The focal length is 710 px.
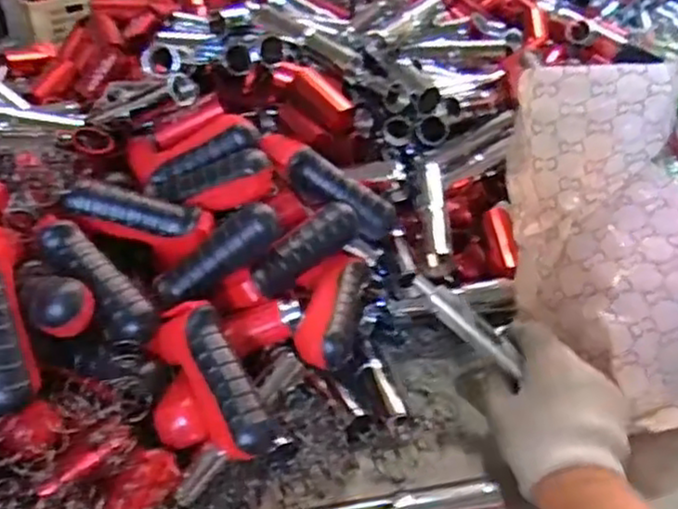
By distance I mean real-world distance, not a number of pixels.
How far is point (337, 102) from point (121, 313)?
0.907ft

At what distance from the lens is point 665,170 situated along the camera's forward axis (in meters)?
0.527

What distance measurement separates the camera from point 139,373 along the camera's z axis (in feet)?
1.625

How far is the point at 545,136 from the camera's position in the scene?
0.545m

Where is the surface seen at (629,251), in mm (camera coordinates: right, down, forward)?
(201, -2, 492)

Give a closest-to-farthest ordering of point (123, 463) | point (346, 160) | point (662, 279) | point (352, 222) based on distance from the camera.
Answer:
1. point (123, 463)
2. point (662, 279)
3. point (352, 222)
4. point (346, 160)

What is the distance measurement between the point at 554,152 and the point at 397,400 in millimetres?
222

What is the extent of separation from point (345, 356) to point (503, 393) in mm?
114

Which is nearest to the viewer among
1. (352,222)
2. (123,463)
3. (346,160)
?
(123,463)

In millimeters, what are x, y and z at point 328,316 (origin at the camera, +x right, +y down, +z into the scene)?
(-8, 45, 521)

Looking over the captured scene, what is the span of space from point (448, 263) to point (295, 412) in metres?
0.174

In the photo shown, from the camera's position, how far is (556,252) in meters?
0.525

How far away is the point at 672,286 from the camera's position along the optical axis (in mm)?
477

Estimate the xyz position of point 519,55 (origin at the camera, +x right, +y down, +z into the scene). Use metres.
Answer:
(0.201, -0.221, 0.788)

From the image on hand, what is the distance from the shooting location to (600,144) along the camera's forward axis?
0.530 meters

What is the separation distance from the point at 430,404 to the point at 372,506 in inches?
4.34

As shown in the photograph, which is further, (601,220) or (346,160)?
(346,160)

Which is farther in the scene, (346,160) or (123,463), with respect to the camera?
(346,160)

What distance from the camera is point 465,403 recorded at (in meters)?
0.542

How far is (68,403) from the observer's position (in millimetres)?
448

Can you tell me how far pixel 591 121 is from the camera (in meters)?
0.529

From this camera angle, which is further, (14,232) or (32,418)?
(14,232)

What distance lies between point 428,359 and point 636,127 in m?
0.239
